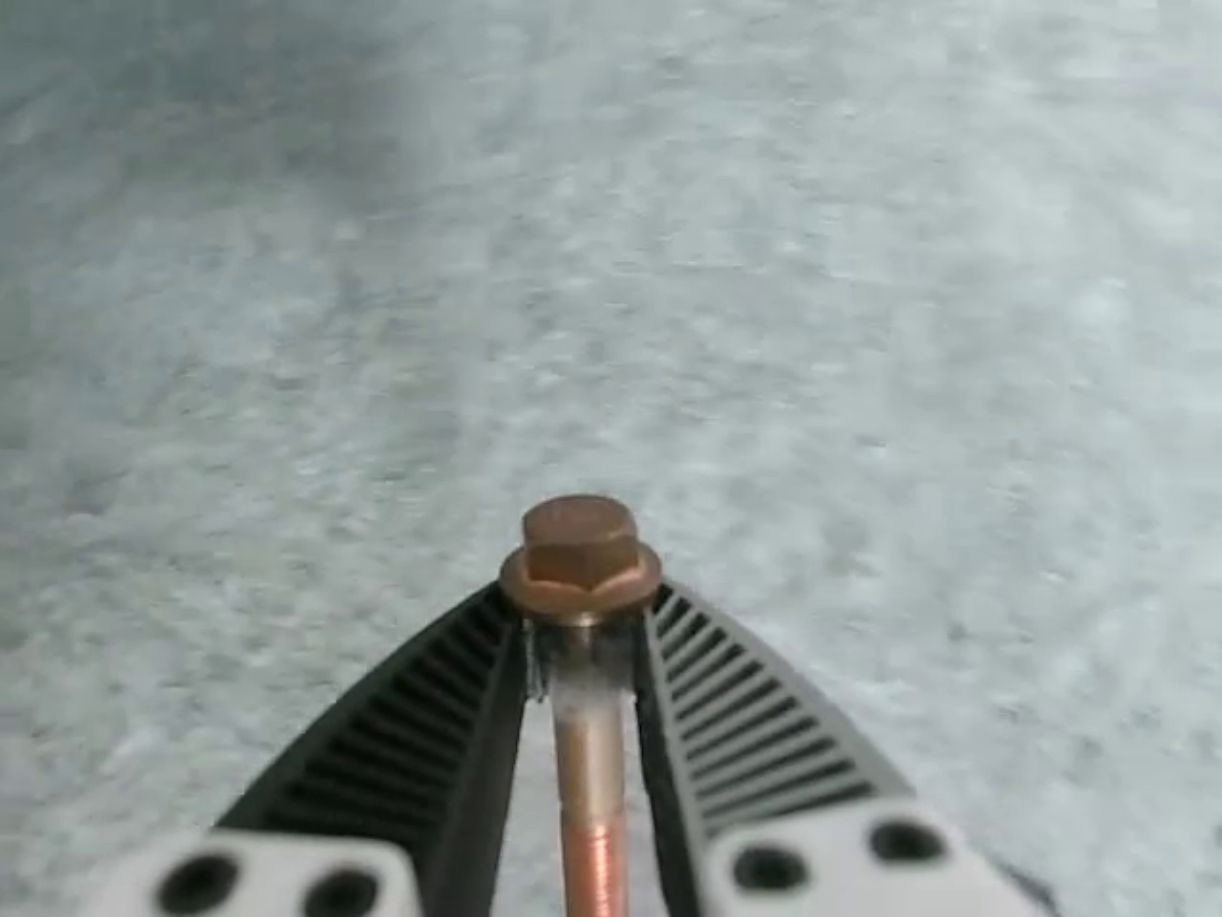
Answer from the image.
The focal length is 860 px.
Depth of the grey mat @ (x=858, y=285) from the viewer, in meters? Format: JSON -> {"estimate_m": 0.221}
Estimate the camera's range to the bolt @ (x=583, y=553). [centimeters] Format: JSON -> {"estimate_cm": 11.4}
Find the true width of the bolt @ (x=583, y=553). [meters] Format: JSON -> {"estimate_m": 0.019}
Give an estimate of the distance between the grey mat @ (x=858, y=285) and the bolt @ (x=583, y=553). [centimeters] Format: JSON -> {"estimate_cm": 13.8}
